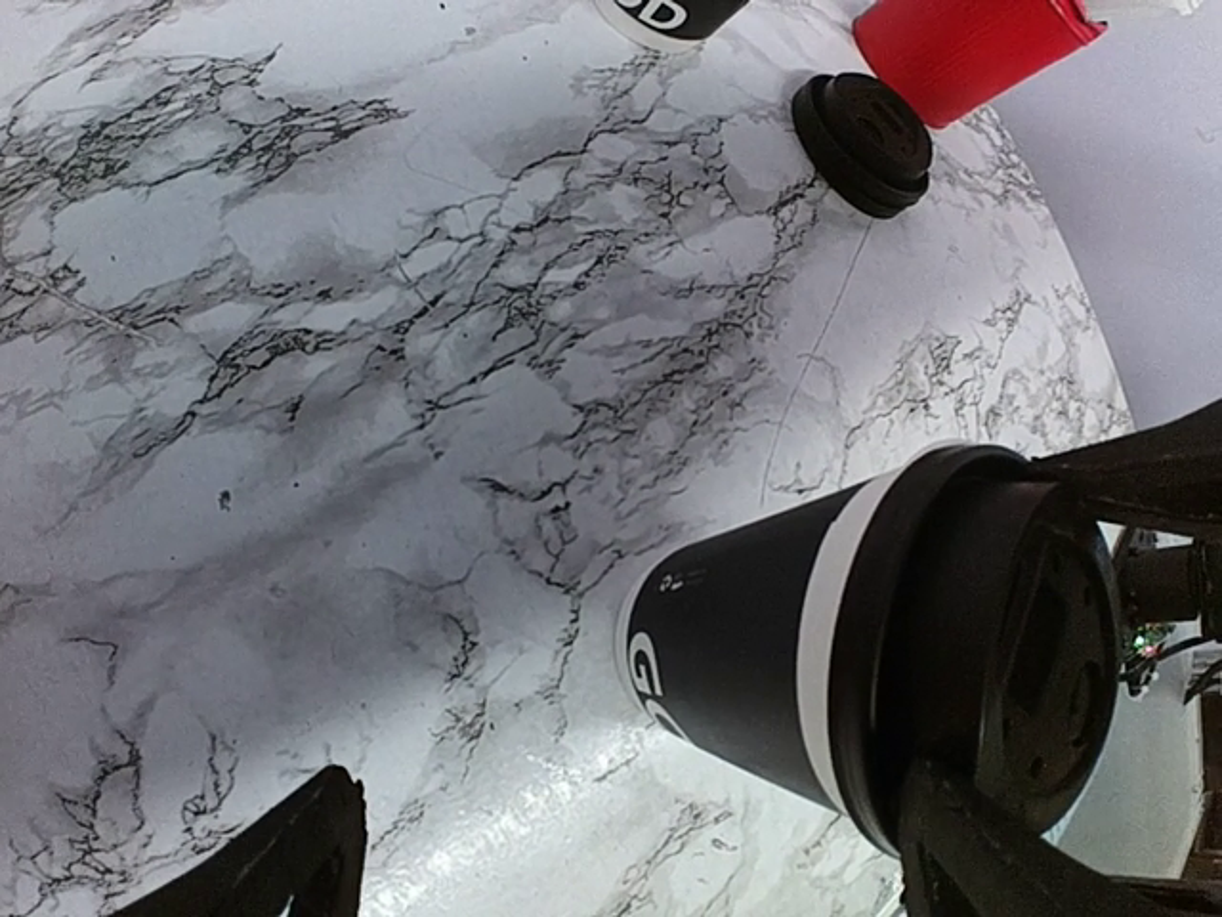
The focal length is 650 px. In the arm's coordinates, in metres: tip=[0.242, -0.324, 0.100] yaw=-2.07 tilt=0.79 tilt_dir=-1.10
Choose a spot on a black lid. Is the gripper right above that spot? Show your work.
Black lid: at (863, 138)
Spot straight below the gripper: (471, 717)
Error right in the picture ~ 0.178 m
Error up in the picture ~ 0.251 m
Picture right, in the arm's axes = (cos(yaw), sin(yaw)) = (cos(-2.07), sin(-2.07)) = (-0.479, -0.878)
Picture up, in the arm's axes = (-sin(yaw), cos(yaw)) = (0.878, -0.479)
Move = error right * picture right + error up * picture up = 0.178 * (-0.479, -0.878) + 0.251 * (0.878, -0.479) = (0.135, -0.277) m
New position = tip + move = (0.242, -0.324) + (0.135, -0.277) = (0.377, -0.601) m
Distance to move = sqrt(0.135**2 + (-0.277)**2) = 0.308 m
Lined up (within 0.02 m)? 0.308 >= 0.02, so no
